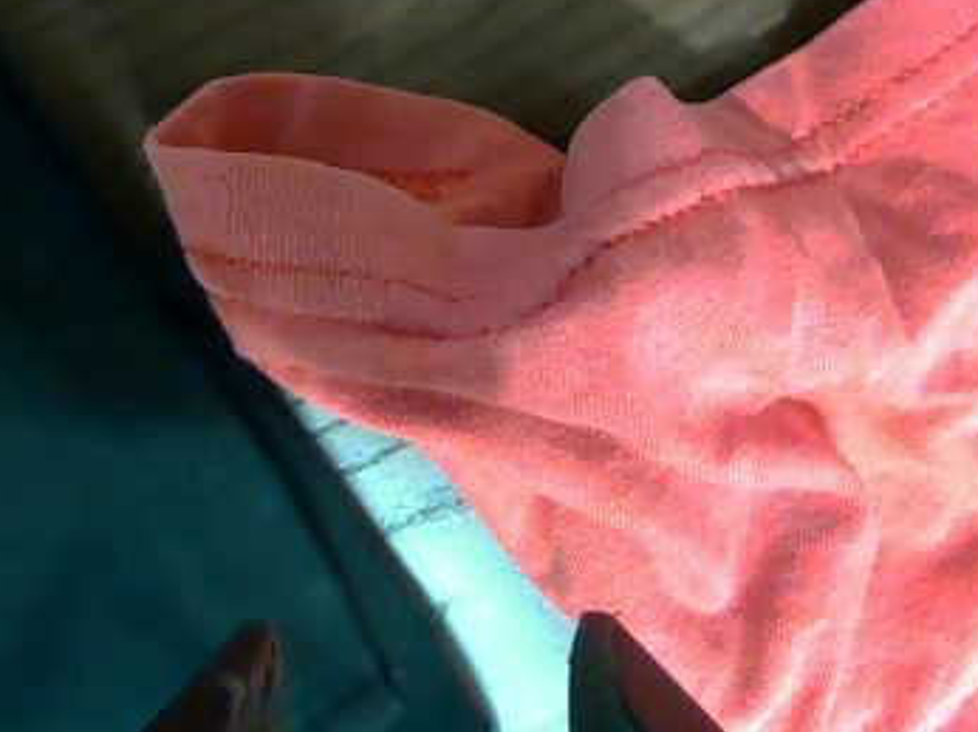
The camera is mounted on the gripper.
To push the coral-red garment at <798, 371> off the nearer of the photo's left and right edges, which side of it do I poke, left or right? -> left
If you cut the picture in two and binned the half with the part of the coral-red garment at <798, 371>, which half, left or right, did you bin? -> right
